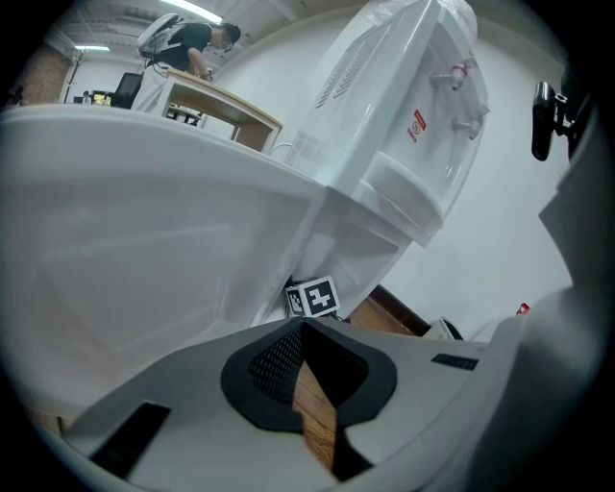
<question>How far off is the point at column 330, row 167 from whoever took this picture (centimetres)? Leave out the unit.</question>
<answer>15.2</answer>
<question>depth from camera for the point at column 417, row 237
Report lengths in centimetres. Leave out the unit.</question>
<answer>24.0</answer>
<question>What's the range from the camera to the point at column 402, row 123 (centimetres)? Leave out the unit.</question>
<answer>12.5</answer>
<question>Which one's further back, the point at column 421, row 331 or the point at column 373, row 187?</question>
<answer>point at column 421, row 331</answer>
